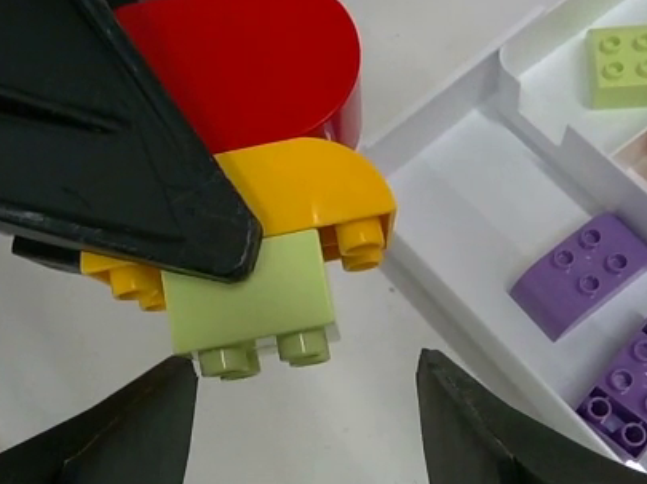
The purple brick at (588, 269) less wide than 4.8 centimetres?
Yes
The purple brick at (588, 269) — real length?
Approx. 5.9 centimetres
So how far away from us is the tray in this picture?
Approx. 33.1 centimetres
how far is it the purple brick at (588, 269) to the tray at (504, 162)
Approx. 8.0 centimetres
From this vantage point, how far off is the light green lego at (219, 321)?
Approx. 11.7 centimetres
